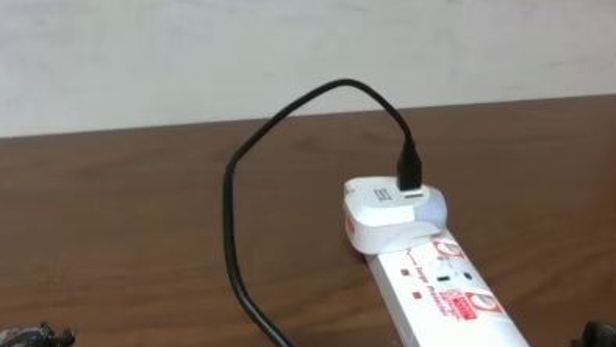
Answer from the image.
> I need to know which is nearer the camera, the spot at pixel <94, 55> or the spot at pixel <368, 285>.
The spot at pixel <368, 285>
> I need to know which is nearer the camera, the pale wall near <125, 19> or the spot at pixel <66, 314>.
The spot at pixel <66, 314>
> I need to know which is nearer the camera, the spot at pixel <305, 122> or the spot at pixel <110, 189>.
The spot at pixel <110, 189>
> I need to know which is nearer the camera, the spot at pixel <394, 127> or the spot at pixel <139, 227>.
The spot at pixel <139, 227>
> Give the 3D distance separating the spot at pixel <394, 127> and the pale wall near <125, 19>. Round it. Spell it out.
Thirty-two centimetres
